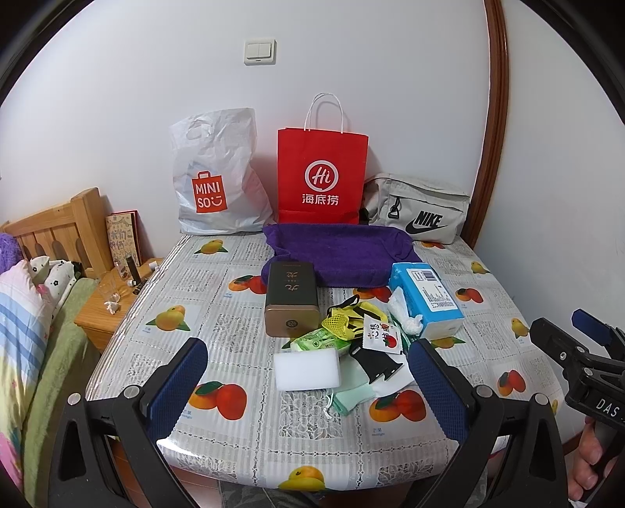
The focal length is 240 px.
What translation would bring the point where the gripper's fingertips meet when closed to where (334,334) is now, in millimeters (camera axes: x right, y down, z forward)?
(39, 56, 210)

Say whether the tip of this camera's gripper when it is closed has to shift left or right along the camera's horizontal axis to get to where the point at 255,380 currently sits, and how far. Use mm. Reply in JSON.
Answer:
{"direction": "left", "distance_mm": 74}

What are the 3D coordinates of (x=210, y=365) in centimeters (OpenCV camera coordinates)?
(-14.4, 13.8, 31.6)

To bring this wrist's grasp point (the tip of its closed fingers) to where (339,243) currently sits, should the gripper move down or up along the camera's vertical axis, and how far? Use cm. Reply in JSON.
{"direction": "up", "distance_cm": 10.6}

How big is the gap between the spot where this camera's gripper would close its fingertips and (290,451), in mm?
204

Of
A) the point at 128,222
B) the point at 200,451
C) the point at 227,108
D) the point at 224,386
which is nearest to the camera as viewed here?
the point at 200,451

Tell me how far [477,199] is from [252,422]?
3.145ft

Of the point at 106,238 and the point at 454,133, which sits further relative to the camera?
the point at 106,238

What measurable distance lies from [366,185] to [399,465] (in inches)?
27.10

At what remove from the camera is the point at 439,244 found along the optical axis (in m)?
0.669

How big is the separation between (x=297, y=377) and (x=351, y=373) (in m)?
0.087

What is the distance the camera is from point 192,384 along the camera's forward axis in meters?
0.086

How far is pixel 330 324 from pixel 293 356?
85 millimetres

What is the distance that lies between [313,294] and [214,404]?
21.8cm

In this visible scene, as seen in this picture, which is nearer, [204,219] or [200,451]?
[200,451]

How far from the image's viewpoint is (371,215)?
0.679 m

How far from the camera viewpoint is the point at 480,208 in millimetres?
721

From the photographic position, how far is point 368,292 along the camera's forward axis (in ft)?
1.541

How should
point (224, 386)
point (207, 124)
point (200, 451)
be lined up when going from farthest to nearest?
point (207, 124) → point (224, 386) → point (200, 451)

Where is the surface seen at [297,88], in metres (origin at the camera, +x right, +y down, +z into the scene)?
(-0.030, -0.522, 0.539)

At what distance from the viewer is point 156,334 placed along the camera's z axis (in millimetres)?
341

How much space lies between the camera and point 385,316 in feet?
1.238

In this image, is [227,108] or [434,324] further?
[227,108]

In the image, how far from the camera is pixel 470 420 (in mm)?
54

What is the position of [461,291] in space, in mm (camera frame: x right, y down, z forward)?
(363, 48, 487)

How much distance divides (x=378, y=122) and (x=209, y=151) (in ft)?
1.616

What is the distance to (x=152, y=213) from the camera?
28.66 inches
